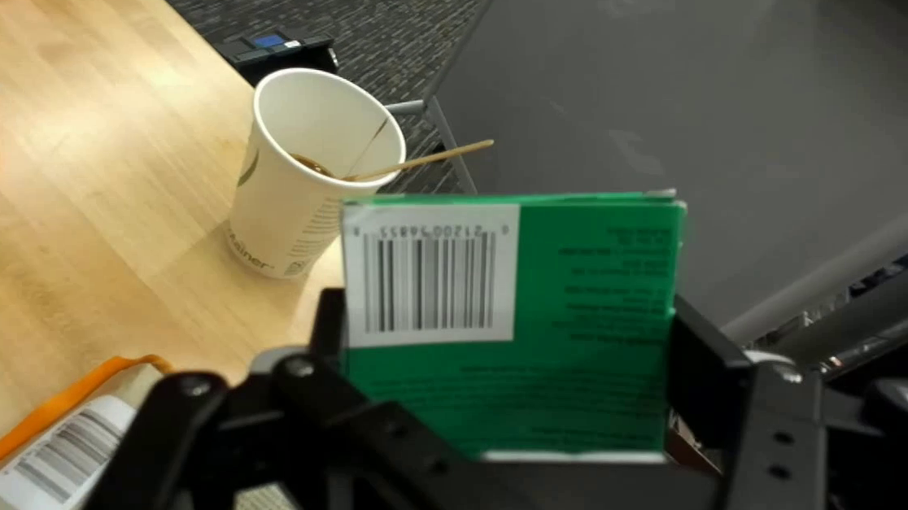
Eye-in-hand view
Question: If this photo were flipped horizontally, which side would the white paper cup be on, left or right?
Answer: right

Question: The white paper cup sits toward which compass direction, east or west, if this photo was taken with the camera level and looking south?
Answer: east

